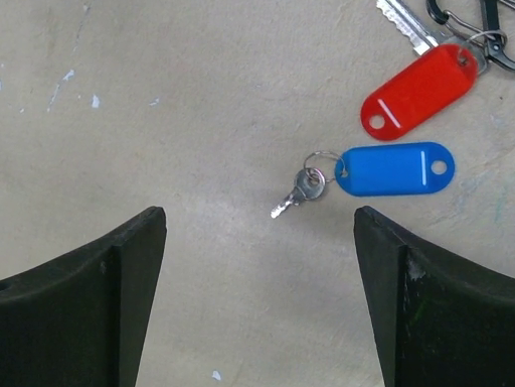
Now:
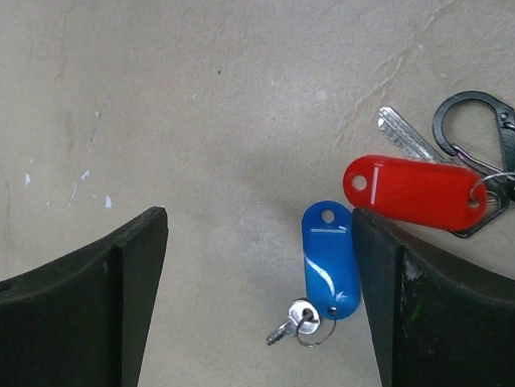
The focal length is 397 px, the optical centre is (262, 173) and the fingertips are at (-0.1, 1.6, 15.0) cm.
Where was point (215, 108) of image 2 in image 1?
out of view
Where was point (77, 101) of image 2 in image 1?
out of view
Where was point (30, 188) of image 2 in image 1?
[0, 96]
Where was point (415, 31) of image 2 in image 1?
out of view
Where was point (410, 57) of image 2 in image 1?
out of view
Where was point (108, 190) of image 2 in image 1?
[95, 89]
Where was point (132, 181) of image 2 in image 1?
[123, 77]
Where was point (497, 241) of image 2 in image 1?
[474, 101]
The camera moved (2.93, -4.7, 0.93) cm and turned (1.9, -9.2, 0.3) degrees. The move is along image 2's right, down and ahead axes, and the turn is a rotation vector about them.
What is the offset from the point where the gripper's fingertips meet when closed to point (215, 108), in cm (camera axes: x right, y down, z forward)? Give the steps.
Same point in image 1: out of view, so can't triangulate
Depth ≈ 17.6 cm
Right of the camera = (x − centre x) × depth / focal length = (215 − 262) × 17.6 / 397 = -2.1 cm
Down from the camera = (y − centre y) × depth / focal length = (108 − 173) × 17.6 / 397 = -2.9 cm
From the fingertips = (right, down, depth) − fingertips = (-2.1, -2.9, 17.6) − (-0.1, 1.6, 15.0) = (-2.0, -4.5, 2.6) cm
Would closing now pinch that exact spot? no
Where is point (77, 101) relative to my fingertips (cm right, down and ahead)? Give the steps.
Same point in image 1: out of view, so can't triangulate
Depth ≈ 21.5 cm
Right of the camera = (x − centre x) × depth / focal length = (77 − 262) × 21.5 / 397 = -10.0 cm
Down from the camera = (y − centre y) × depth / focal length = (101 − 173) × 21.5 / 397 = -3.9 cm
From the fingertips = (right, down, depth) − fingertips = (-10.0, -3.9, 21.5) − (-0.1, 1.6, 15.0) = (-9.9, -5.5, 6.5) cm
Would closing now pinch that exact spot? no
